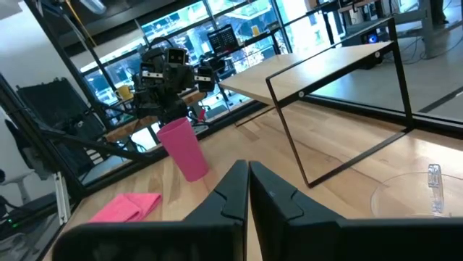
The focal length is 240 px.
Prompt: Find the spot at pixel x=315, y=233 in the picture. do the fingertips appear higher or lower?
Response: higher

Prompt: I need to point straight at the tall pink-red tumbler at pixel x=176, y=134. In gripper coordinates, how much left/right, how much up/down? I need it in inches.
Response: left: 4.9 in / down: 4.9 in

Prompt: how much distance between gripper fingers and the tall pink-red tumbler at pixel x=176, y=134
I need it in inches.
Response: 15.7 in

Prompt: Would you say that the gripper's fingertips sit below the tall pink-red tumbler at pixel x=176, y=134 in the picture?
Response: yes

